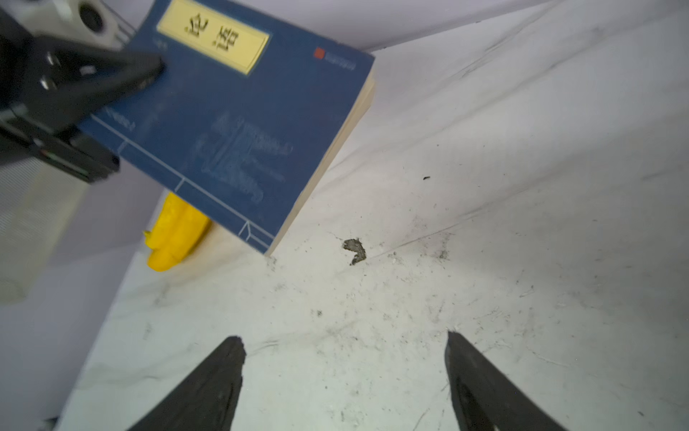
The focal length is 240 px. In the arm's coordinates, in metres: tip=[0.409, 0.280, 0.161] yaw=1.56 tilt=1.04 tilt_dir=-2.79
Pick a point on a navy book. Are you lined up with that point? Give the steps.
Navy book: at (238, 128)
Going straight down, the gripper lands at: (424, 342)
Offset right in the image ≈ -0.062 m
Offset up in the image ≈ 0.118 m
Image right, in the arm's axes = (cos(yaw), sin(yaw)) = (cos(1.56), sin(1.56)) = (0.011, 1.000)
Image up, in the arm's axes = (-sin(yaw), cos(yaw)) = (-1.000, 0.011)
Move = offset right * image right + offset up * image up = -0.062 * (0.011, 1.000) + 0.118 * (-1.000, 0.011) = (-0.119, -0.061) m
Goal = tip + move = (0.409, 0.280) + (-0.119, -0.061) = (0.290, 0.219) m
Length of the move = sqrt((-0.119)^2 + (-0.061)^2) = 0.134 m
Lined up (within 0.02 m)? 0.134 >= 0.02, so no
